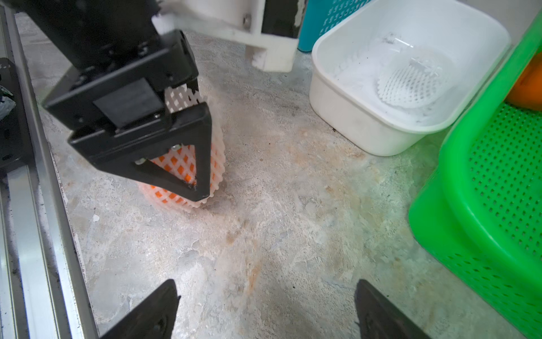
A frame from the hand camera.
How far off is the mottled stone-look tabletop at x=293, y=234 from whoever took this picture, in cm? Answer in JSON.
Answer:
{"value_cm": 20.5}
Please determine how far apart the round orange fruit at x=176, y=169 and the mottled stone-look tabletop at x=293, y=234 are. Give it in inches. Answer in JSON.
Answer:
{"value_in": 5.2}
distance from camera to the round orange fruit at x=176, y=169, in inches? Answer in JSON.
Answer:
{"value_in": 5.9}
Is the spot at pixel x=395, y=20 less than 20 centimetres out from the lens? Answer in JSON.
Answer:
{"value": false}
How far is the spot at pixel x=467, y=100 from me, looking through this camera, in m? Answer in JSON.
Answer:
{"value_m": 0.187}
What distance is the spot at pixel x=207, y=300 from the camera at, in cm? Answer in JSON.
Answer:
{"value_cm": 17.9}
